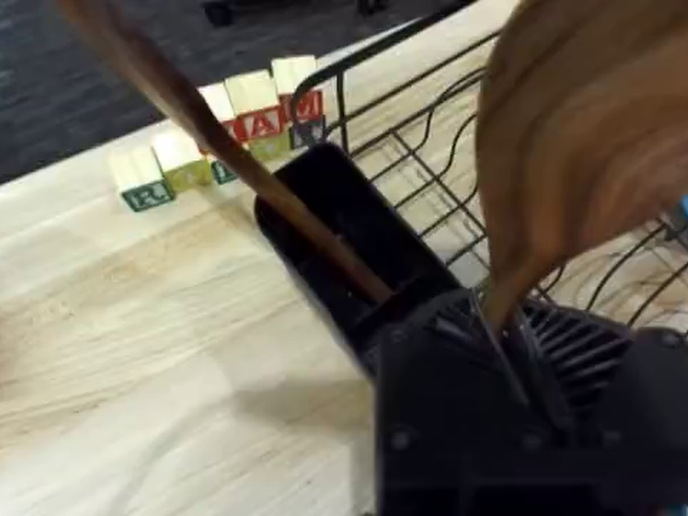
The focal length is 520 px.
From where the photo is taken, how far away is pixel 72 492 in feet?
1.00

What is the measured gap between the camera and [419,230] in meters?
0.37

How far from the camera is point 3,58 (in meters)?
1.55

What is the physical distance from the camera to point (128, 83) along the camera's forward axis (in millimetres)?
1526

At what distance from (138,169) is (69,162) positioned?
0.243 feet

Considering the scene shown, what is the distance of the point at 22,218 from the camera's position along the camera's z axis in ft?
1.23

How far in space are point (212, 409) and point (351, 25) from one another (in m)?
1.56

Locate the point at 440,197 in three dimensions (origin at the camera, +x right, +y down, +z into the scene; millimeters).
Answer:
(72, -45, 386)

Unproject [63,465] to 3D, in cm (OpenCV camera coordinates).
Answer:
(-16.2, 12.0, 31.1)

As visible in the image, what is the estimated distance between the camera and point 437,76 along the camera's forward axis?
0.43m

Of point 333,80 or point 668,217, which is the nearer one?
point 668,217

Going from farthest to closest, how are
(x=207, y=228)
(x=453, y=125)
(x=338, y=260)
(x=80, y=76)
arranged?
(x=80, y=76)
(x=453, y=125)
(x=207, y=228)
(x=338, y=260)

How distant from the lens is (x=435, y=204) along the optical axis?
0.38 metres

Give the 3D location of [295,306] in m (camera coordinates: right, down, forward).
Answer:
(-0.032, 0.032, 0.352)

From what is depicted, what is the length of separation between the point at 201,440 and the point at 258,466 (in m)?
0.04

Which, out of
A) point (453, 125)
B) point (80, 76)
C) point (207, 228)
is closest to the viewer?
point (207, 228)

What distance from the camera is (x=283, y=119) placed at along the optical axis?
36.2cm

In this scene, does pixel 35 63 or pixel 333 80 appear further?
pixel 35 63

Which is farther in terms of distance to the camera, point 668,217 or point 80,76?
point 80,76

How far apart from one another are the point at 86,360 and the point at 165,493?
3.83 inches

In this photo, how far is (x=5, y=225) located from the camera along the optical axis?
1.223ft

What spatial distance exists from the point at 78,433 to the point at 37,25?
1694mm

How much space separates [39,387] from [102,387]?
3.7cm
